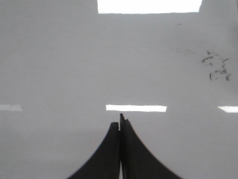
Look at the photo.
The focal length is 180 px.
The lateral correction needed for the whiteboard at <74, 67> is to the left.
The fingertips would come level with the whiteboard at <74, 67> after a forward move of 24.3cm.
